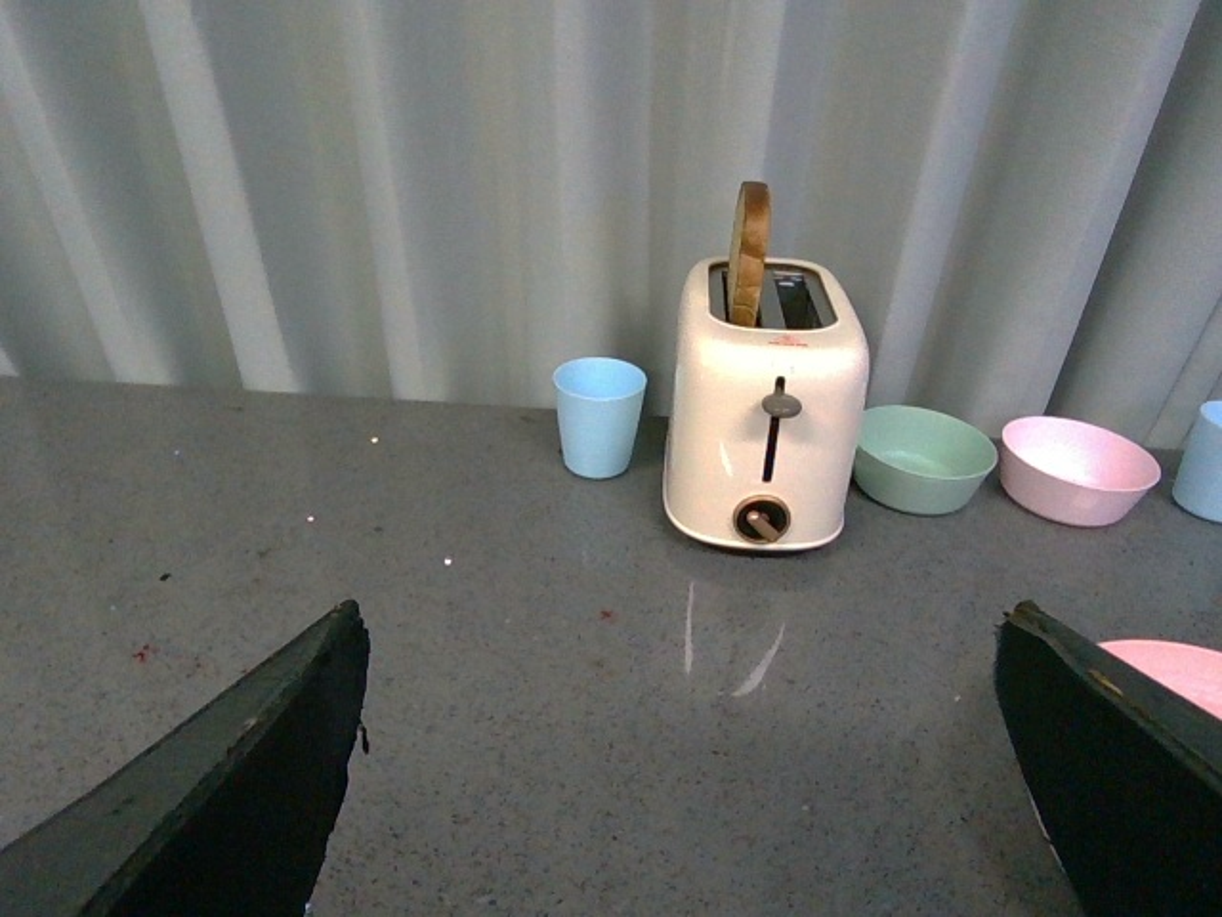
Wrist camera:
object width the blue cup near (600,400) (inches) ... 2.6
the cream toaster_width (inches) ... 4.8
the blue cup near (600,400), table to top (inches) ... 3.1
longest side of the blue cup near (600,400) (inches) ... 4.2
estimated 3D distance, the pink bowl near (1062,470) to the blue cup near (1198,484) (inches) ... 3.8
